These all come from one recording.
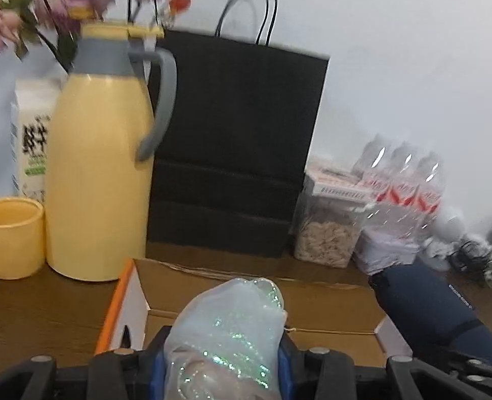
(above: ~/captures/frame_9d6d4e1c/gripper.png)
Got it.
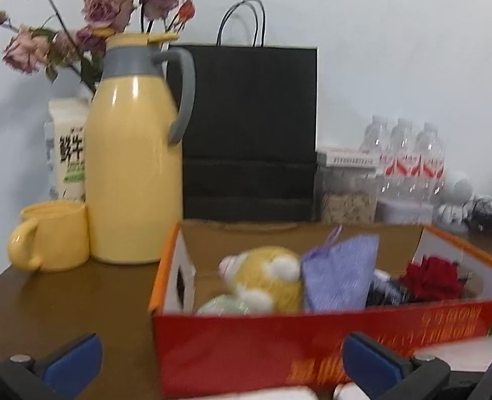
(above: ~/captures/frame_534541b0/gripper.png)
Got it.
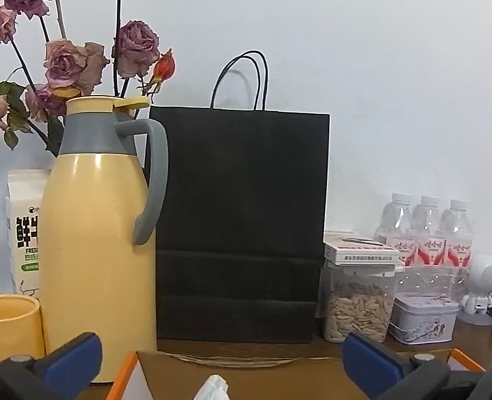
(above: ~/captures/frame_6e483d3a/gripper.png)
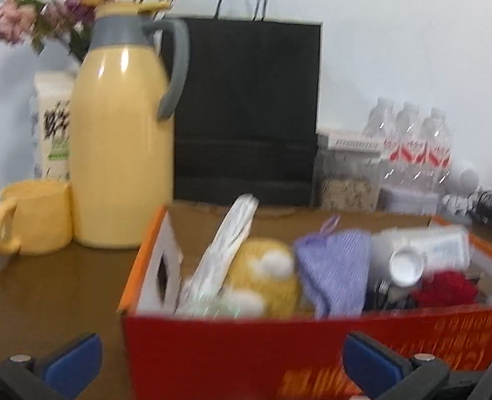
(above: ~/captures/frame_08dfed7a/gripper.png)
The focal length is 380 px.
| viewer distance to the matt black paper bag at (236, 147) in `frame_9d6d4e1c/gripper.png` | 56cm |
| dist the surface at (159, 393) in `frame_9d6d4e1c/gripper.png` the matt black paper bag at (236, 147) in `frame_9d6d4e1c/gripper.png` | 48cm |
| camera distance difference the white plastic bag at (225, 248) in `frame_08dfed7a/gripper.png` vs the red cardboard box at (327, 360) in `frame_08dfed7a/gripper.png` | 6cm |
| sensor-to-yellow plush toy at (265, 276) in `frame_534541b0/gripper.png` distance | 28cm |
